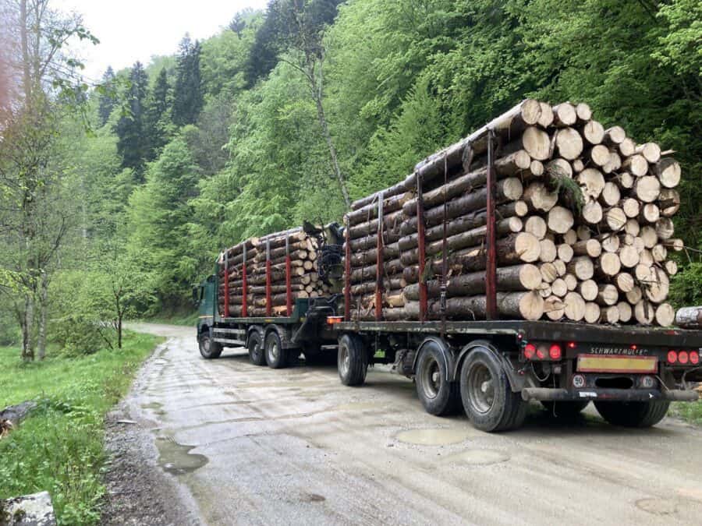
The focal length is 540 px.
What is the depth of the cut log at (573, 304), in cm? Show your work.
Endpoints: (574, 291), (574, 320)
Real size ~ 32.3 cm
Size in the image = 320 - 291 = 29 px
Distance = focal length * real size / size in the image = 540 * 32.3 / 29 = 601.4 cm
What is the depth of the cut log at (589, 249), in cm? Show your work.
Endpoints: (573, 244), (601, 250)
Real size ~ 32.8 cm
Size in the image = sqrt((601 - 573)**2 + (250 - 244)**2) = 29 px
Distance = focal length * real size / size in the image = 540 * 32.8 / 29 = 610.8 cm
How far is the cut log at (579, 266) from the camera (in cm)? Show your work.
Endpoints: (568, 267), (594, 267)
Real size ~ 29.7 cm
Size in the image = 594 - 568 = 26 px
Distance = focal length * real size / size in the image = 540 * 29.7 / 26 = 616.8 cm
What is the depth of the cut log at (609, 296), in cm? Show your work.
Endpoints: (597, 295), (619, 295)
Real size ~ 24.4 cm
Size in the image = 619 - 597 = 22 px
Distance = focal length * real size / size in the image = 540 * 24.4 / 22 = 598.9 cm
